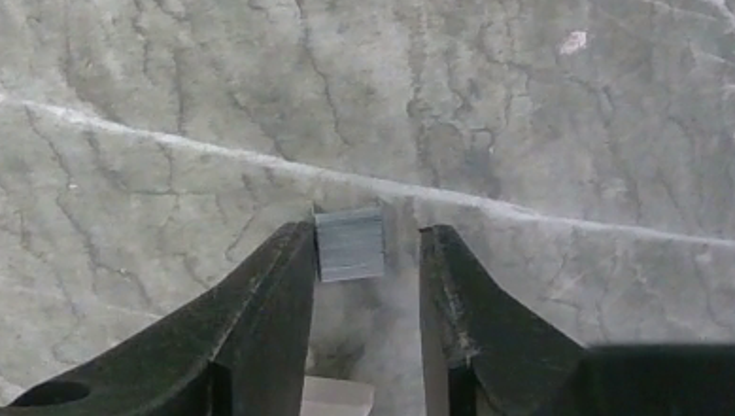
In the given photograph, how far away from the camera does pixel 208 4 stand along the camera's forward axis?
13.7cm

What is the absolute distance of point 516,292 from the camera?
165mm

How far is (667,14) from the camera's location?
0.481 feet

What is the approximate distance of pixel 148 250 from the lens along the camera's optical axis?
15.2 centimetres

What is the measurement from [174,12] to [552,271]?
87 mm

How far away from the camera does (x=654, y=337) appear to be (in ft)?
0.567

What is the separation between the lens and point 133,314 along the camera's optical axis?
0.514ft

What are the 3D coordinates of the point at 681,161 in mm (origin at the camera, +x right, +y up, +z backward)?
(62, 9, -158)

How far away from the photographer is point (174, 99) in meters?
0.142

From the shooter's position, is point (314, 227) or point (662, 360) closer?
point (662, 360)

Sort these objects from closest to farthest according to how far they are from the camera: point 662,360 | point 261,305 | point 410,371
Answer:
1. point 662,360
2. point 261,305
3. point 410,371

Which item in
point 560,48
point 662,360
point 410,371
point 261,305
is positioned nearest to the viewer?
point 662,360

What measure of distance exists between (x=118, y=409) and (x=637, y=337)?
12.7 centimetres

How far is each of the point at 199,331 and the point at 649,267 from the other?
0.340 ft

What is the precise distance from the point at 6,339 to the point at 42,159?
3.6 centimetres

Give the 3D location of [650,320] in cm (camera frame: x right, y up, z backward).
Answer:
(5.9, -2.3, -17.1)

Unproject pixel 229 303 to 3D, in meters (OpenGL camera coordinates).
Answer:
(-0.018, -0.012, -0.107)

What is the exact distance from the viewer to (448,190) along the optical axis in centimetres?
15.5

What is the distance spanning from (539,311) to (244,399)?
3.56 inches

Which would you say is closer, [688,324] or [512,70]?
[512,70]

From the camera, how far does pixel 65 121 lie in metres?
0.141

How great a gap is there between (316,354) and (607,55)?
0.262ft

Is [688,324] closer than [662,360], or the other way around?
[662,360]
